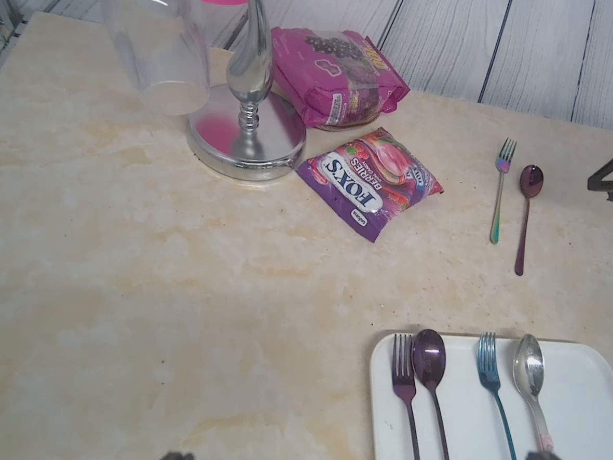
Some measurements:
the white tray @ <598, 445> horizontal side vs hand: right
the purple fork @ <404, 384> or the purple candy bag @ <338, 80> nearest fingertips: purple fork
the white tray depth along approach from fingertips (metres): 0.180
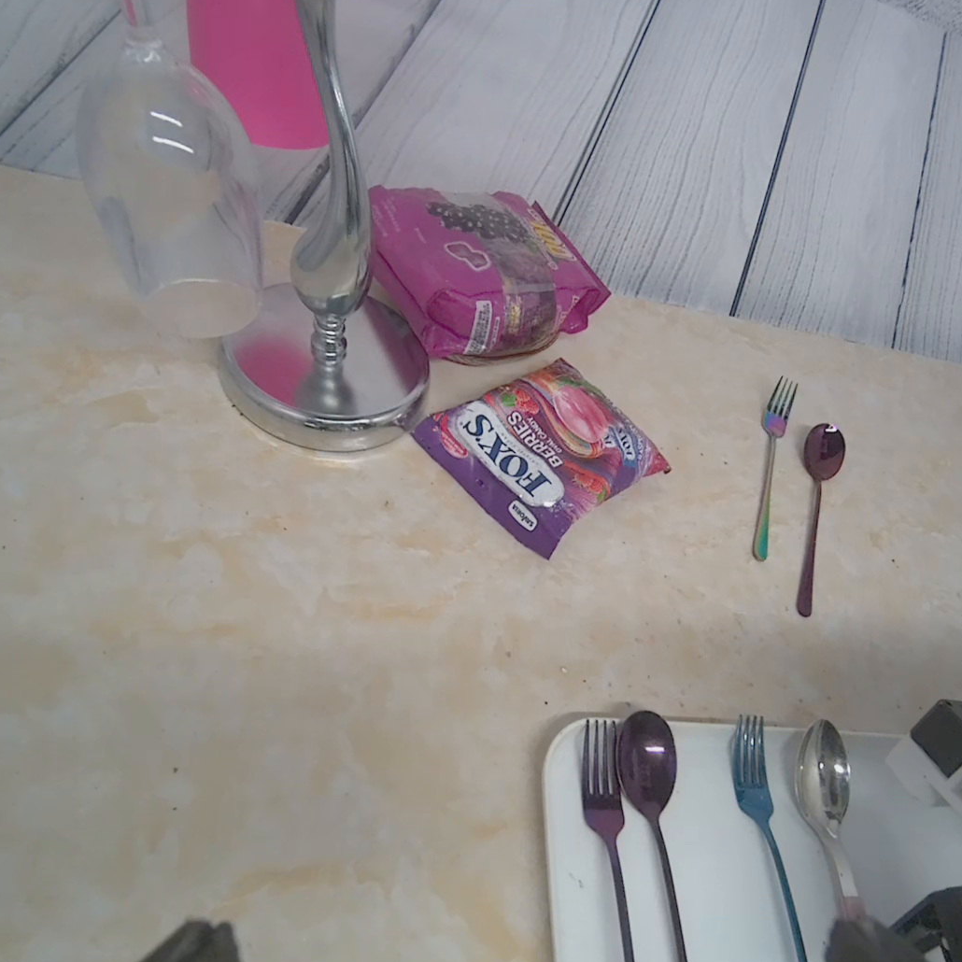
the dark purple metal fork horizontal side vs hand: right
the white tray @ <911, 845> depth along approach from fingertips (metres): 0.212
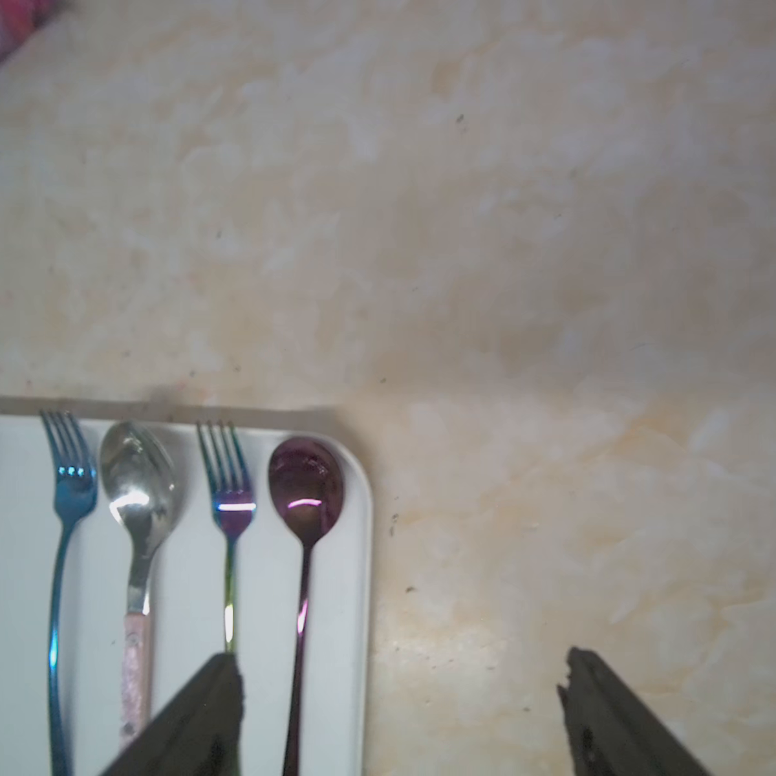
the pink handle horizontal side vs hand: left
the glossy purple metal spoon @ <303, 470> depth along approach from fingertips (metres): 0.109
